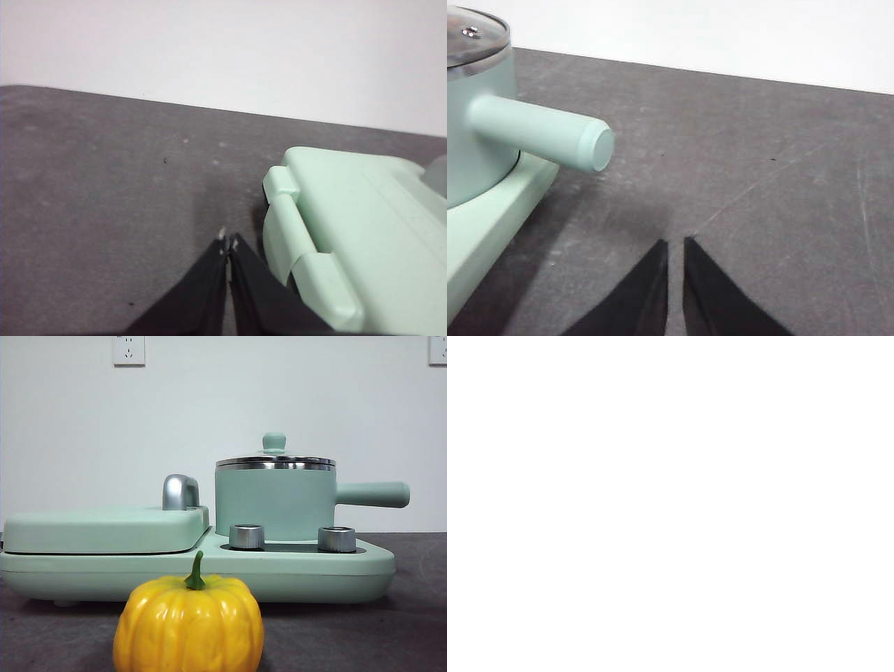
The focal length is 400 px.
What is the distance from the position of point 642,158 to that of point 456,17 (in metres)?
0.22

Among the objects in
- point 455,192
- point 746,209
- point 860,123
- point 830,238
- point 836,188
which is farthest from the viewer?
point 860,123

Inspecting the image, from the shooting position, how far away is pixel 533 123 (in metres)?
0.23

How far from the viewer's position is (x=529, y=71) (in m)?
0.64

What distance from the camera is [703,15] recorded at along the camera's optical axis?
675mm

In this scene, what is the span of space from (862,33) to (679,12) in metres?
0.30

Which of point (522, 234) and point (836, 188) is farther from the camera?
point (836, 188)

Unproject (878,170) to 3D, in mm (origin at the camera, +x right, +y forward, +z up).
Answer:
(238, 459, -3)

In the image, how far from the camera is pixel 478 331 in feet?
0.80

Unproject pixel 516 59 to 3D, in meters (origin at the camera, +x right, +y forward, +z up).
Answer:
(-0.260, 0.678, 0.183)

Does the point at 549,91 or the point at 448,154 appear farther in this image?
the point at 549,91

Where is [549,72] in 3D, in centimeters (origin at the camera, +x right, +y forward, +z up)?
(-19.2, 63.7, 15.1)

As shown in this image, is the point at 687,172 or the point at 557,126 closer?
the point at 557,126

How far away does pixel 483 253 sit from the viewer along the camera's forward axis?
0.774 ft

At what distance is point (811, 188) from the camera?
0.42 meters

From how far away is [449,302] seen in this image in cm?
20.8

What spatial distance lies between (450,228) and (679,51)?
1.810 feet

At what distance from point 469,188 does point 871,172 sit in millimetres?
407

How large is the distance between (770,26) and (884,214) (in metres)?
0.40

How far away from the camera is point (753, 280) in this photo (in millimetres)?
299

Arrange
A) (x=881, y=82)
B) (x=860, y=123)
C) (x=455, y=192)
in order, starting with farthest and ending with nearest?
1. (x=881, y=82)
2. (x=860, y=123)
3. (x=455, y=192)

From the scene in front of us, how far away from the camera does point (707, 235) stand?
13.31 inches

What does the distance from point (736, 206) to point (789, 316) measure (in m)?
0.12
